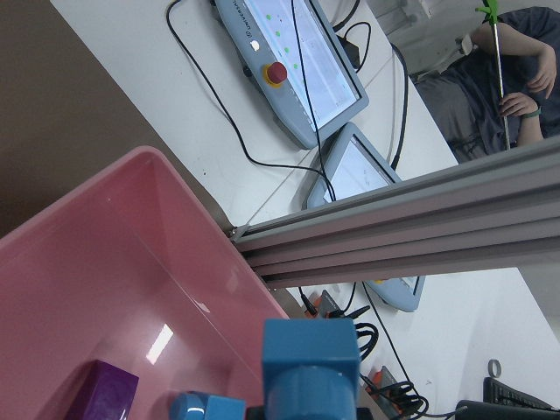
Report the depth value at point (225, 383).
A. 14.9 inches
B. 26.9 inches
A
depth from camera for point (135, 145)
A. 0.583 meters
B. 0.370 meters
B
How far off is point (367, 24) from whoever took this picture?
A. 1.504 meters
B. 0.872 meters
B
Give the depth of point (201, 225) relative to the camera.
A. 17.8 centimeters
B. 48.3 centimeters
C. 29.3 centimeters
C
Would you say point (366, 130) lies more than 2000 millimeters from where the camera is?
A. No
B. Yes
A
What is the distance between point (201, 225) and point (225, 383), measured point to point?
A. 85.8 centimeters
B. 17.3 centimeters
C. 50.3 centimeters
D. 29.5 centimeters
B
